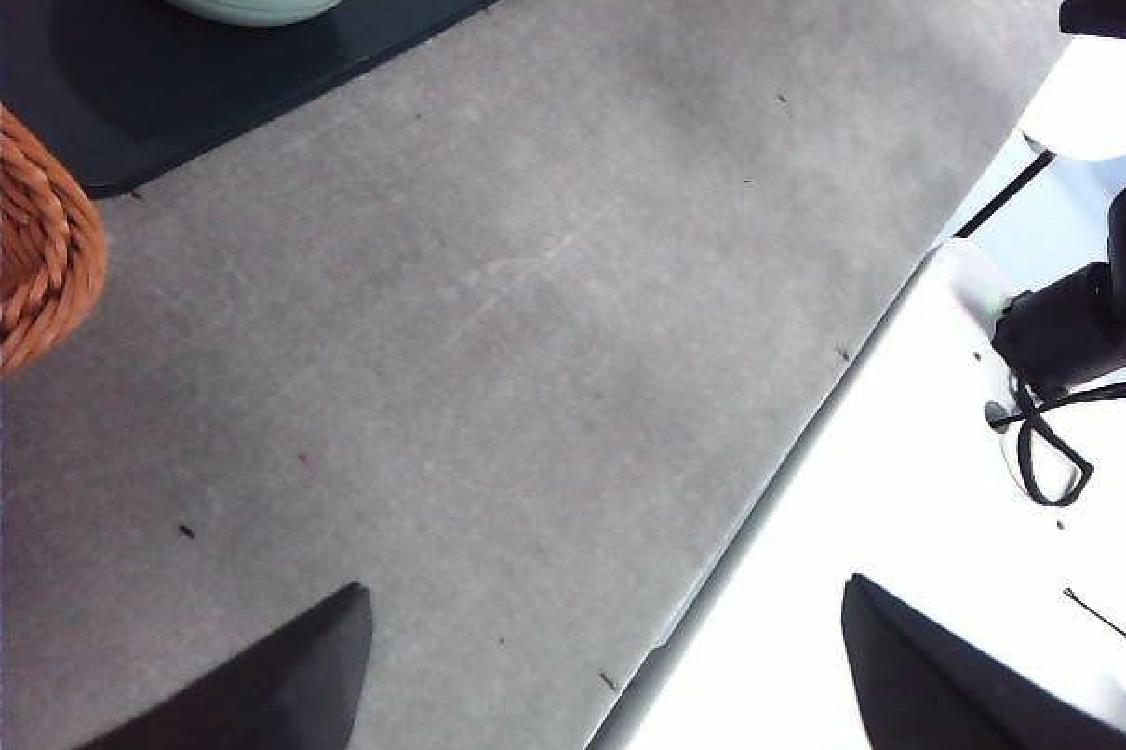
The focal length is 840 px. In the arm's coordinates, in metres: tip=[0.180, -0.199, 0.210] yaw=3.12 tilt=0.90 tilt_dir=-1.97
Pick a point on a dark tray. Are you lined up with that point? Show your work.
Dark tray: pixel (131, 86)
Going straight down, the gripper lands at: (373, 723)
Gap right in the picture ≈ -0.116 m
Gap up in the picture ≈ 0.210 m
Picture right, in the arm's axes = (cos(yaw), sin(yaw)) = (cos(3.12), sin(3.12)) = (-1.000, 0.022)
Picture up, in the arm's axes = (-sin(yaw), cos(yaw)) = (-0.022, -1.000)
Move = gap right × picture right + gap up × picture up = -0.116 × (-1.000, 0.022) + 0.210 × (-0.022, -1.000) = (0.111, -0.213) m
Goal = tip + move = (0.180, -0.199) + (0.111, -0.213) = (0.291, -0.412) m
Distance to move = √(0.111² + (-0.213)²) = 0.240 m
Lined up (within 0.02 m)? 0.240 ≥ 0.02, so no
